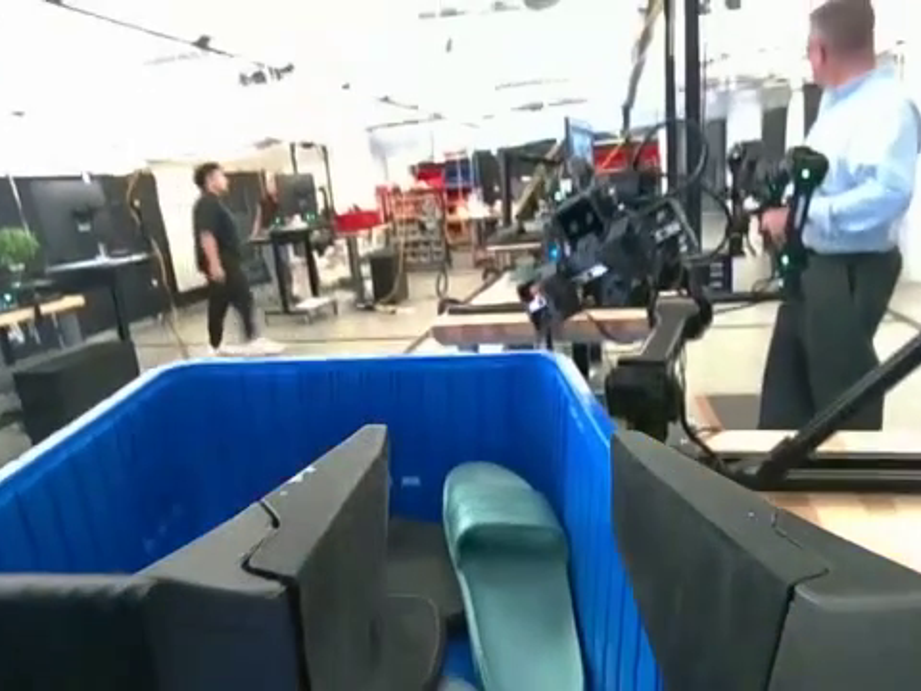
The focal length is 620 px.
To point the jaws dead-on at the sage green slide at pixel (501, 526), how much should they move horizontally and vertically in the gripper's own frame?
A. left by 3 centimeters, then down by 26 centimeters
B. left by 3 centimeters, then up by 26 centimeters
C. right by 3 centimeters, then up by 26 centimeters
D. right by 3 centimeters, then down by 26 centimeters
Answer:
D
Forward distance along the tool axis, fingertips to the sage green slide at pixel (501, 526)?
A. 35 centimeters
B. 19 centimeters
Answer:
A
